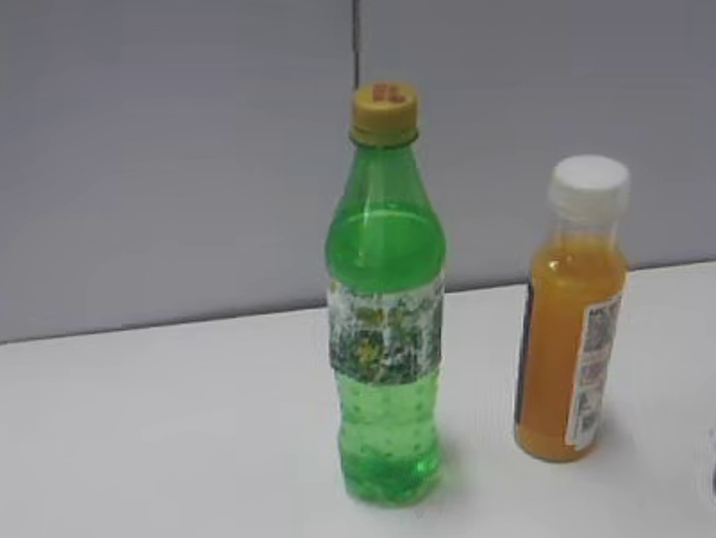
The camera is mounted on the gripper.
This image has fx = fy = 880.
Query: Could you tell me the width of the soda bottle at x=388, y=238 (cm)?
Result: Something like 5.2 centimeters.
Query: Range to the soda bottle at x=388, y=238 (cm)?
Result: I'd say 38.3 centimeters.
